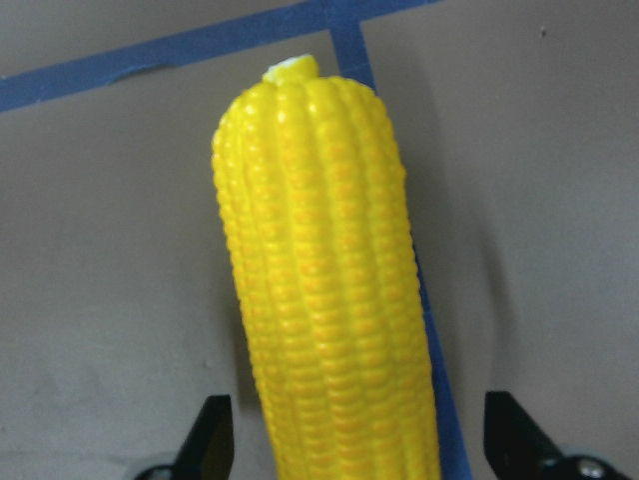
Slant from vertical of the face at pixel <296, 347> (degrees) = 71
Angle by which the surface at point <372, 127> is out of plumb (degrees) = 50
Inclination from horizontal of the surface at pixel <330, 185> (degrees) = 6
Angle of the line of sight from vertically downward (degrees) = 6
